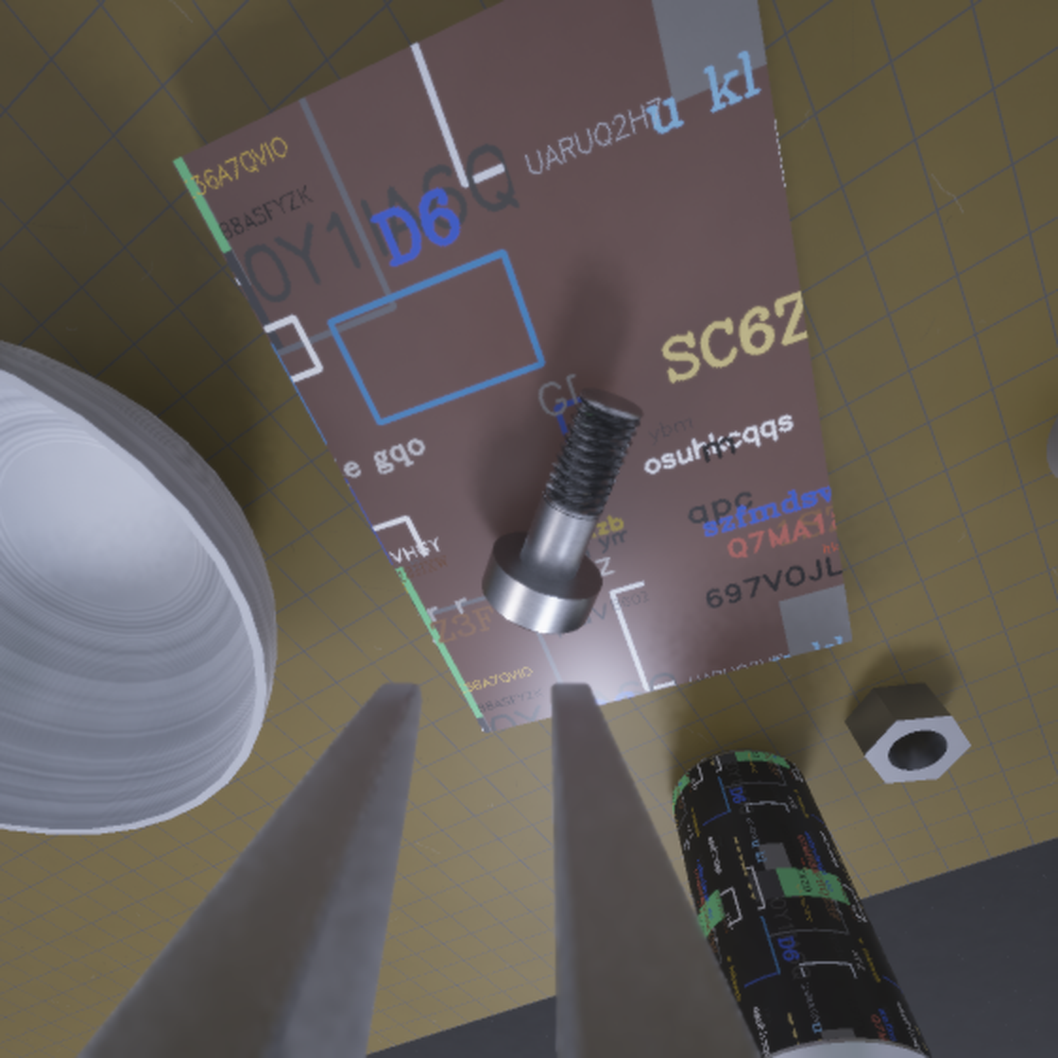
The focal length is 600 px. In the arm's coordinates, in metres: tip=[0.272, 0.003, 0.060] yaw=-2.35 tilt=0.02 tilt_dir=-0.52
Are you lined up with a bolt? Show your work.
Bolt: at (563, 524)
Spot straight below the gripper: (514, 457)
Offset right in the picture ~ 0.016 m
Offset up in the picture ~ -0.011 m
Picture right, in the arm's axes = (cos(yaw), sin(yaw)) = (cos(-2.35), sin(-2.35)) = (-0.703, -0.711)
Picture up, in the arm's axes = (-sin(yaw), cos(yaw)) = (0.711, -0.703)
Move = offset right * picture right + offset up * picture up = 0.016 * (-0.703, -0.711) + (-0.011) * (0.711, -0.703) = (-0.019, -0.004) m
New position = tip + move = (0.272, 0.003) + (-0.019, -0.004) = (0.253, -0.001) m
Distance to move = sqrt((-0.019)**2 + (-0.004)**2) = 0.019 m
Lined up (within 0.02 m)? 0.019 < 0.02, so yes
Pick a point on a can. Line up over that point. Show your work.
Can: at (786, 915)
Spot straight below the gripper: (514, 457)
Offset right in the picture ~ 0.097 m
Offset up in the picture ~ -0.157 m
Picture right, in the arm's axes = (cos(yaw), sin(yaw)) = (cos(-2.35), sin(-2.35)) = (-0.703, -0.711)
Picture up, in the arm's axes = (-sin(yaw), cos(yaw)) = (0.711, -0.703)
Move = offset right * picture right + offset up * picture up = 0.097 * (-0.703, -0.711) + (-0.157) * (0.711, -0.703) = (-0.180, 0.041) m
New position = tip + move = (0.272, 0.003) + (-0.180, 0.041) = (0.092, 0.044) m
Distance to move = sqrt((-0.180)**2 + 0.041**2) = 0.185 m
Lined up before the move (within 0.02 m)? 0.185 >= 0.02, so no
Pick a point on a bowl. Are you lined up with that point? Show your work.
Bowl: at (118, 611)
Spot straight below the gripper: (514, 457)
Offset right in the picture ~ -0.172 m
Offset up in the picture ~ -0.074 m
Picture right, in the arm's axes = (cos(yaw), sin(yaw)) = (cos(-2.35), sin(-2.35)) = (-0.703, -0.711)
Picture up, in the arm's axes = (-sin(yaw), cos(yaw)) = (0.711, -0.703)
Move = offset right * picture right + offset up * picture up = -0.172 * (-0.703, -0.711) + (-0.074) * (0.711, -0.703) = (0.068, 0.174) m
New position = tip + move = (0.272, 0.003) + (0.068, 0.174) = (0.340, 0.177) m
Distance to move = sqrt(0.068**2 + 0.174**2) = 0.187 m
Lined up (within 0.02 m)? 0.187 >= 0.02, so no
